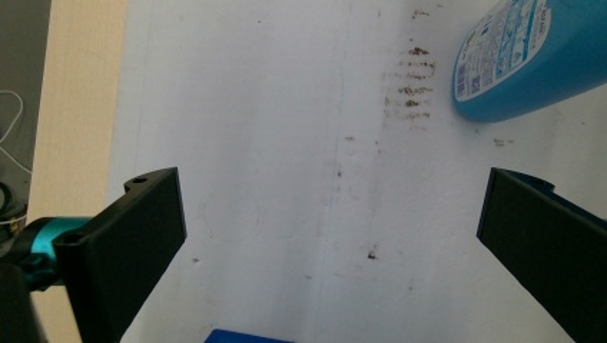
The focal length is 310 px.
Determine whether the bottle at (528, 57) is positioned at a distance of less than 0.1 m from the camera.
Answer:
No
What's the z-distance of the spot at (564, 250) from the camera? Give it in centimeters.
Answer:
Depth: 7 cm.
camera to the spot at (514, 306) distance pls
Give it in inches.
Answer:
Somewhere near 10 in.
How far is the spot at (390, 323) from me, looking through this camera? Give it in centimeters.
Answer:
Depth: 27 cm.
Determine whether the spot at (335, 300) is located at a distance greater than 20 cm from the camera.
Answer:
Yes
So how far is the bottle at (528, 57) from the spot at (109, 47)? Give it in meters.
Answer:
About 0.35 m.
